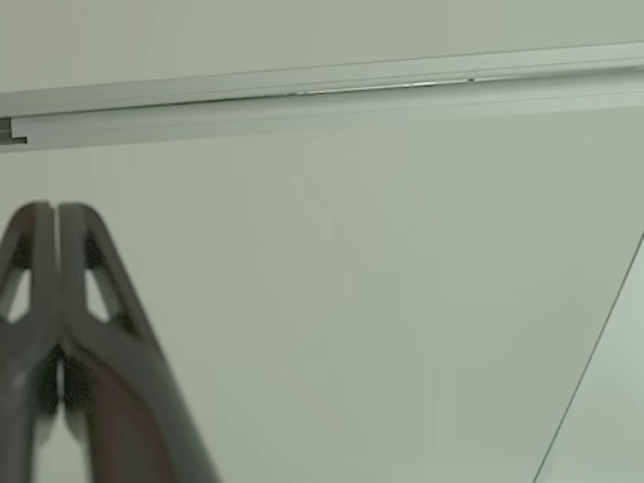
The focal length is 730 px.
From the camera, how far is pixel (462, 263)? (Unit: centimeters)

approximately 104.5 cm

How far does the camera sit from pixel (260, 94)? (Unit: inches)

approximately 31.2 in

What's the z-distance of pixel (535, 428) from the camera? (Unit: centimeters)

approximately 131.0 cm

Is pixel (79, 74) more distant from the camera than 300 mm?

yes

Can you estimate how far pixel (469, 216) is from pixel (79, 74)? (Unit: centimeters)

approximately 51.8 cm

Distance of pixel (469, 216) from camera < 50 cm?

no

